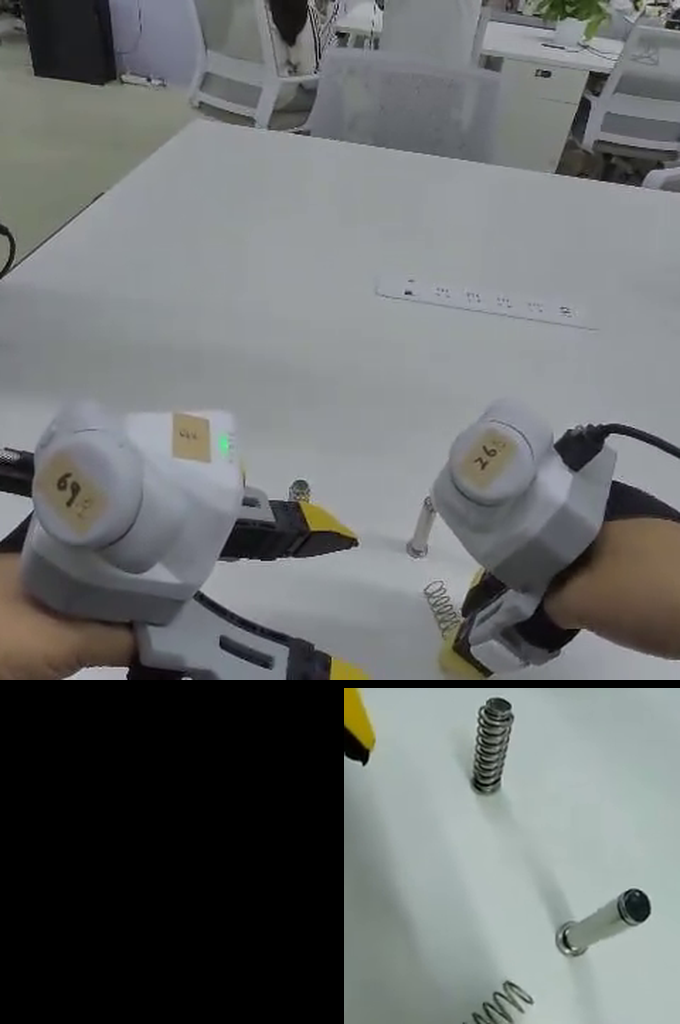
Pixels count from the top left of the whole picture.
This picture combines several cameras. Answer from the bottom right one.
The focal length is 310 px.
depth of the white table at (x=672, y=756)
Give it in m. 0.234 m
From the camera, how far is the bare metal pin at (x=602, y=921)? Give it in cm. 10.5 cm
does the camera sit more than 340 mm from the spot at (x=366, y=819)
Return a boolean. false
